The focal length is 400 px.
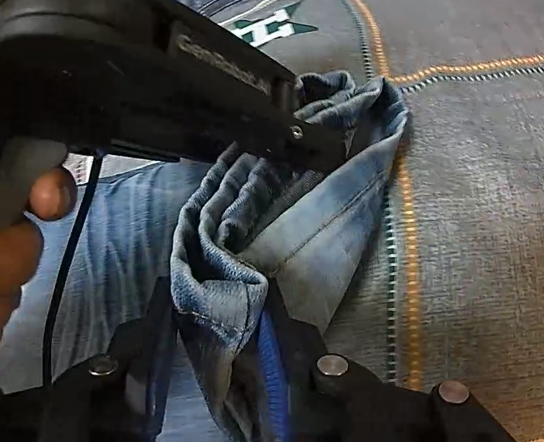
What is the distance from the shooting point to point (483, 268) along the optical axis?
0.544 feet

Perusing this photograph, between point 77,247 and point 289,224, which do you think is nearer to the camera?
point 289,224

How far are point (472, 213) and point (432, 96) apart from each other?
77 mm

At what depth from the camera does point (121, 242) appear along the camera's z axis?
0.24 metres

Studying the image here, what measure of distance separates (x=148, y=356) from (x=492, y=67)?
240mm

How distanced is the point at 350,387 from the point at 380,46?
23.9cm

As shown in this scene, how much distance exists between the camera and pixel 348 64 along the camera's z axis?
9.96 inches

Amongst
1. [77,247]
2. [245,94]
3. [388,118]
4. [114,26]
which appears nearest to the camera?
[114,26]

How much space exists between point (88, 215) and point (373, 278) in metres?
0.19

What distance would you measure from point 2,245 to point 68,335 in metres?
0.14

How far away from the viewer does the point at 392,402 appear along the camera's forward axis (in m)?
0.07

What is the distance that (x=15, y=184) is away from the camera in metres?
0.10

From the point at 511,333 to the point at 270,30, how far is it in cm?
29.2

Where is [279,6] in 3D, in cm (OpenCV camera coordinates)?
(1.3, -20.0, 34.5)

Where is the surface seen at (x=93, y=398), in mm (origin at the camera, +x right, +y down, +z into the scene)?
(-33, 36, 68)

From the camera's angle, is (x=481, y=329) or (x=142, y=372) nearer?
(x=142, y=372)

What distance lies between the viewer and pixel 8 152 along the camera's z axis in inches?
3.73

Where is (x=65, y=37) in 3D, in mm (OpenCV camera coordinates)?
(-38, -34, 63)

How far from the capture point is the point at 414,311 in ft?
0.55

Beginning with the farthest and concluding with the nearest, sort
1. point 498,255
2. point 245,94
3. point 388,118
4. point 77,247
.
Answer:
point 77,247, point 388,118, point 498,255, point 245,94

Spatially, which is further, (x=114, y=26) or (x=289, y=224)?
(x=289, y=224)

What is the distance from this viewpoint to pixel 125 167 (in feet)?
0.91

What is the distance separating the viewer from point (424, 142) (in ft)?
0.67
